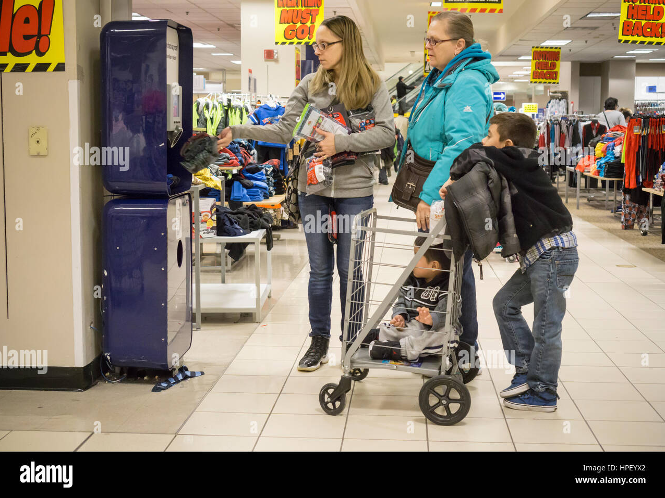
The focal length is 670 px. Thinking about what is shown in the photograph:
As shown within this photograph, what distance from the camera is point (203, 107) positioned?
8235mm

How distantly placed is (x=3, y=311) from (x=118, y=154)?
959 millimetres

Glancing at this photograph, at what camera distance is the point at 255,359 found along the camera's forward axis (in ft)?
12.7

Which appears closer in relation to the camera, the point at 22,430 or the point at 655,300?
the point at 22,430

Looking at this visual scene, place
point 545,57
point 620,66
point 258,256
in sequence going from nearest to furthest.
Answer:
1. point 258,256
2. point 545,57
3. point 620,66

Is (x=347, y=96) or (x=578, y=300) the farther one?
(x=578, y=300)

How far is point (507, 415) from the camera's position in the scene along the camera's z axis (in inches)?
119

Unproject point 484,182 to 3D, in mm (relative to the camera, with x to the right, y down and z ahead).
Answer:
(618, -273, 2724)

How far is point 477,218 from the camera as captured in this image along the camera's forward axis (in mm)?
2689

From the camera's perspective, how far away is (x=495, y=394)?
3.30m

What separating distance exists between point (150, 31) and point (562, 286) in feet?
7.29

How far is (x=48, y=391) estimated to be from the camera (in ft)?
10.7

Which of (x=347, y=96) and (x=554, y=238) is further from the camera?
(x=347, y=96)

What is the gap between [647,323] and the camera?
4616 mm

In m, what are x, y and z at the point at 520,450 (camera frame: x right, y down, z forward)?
(0.75, 0.80, 2.66)

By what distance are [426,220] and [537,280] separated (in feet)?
1.82

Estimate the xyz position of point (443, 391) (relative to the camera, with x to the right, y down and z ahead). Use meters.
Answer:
(0.53, 0.68, 3.17)

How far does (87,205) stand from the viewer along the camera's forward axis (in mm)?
3260

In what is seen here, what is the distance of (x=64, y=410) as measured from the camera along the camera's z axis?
9.97 feet

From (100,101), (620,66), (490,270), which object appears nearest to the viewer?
(100,101)

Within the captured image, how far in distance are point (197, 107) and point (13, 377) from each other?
5498mm

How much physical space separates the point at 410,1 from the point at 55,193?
14111 millimetres
